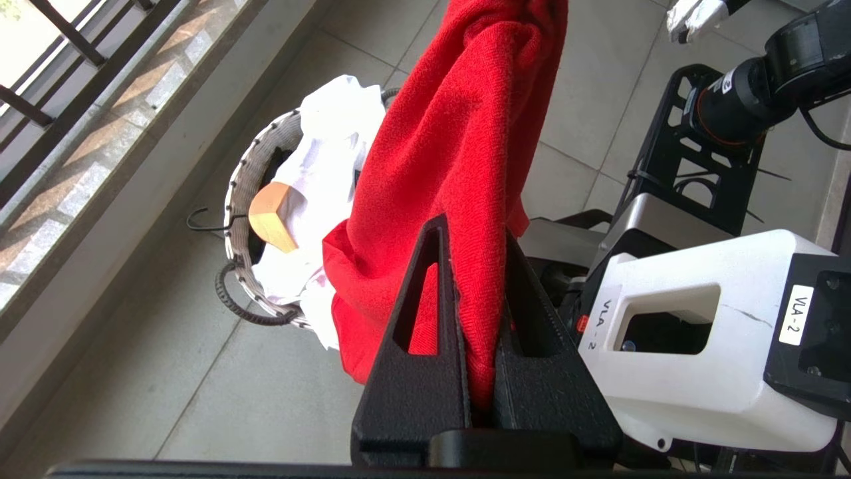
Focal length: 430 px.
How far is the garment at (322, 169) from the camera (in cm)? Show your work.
Actual size ≈ 38.0 cm
Edges: (296, 302), (341, 76)
Size in pixels = √((341 − 296)² + (302 − 76)²) = 230 px
Depth = focal length × actual size / size in pixels = 430 × 38.0 / 230 = 71.0 cm
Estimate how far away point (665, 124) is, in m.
0.583
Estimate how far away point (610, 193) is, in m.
1.119
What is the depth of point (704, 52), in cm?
124.9
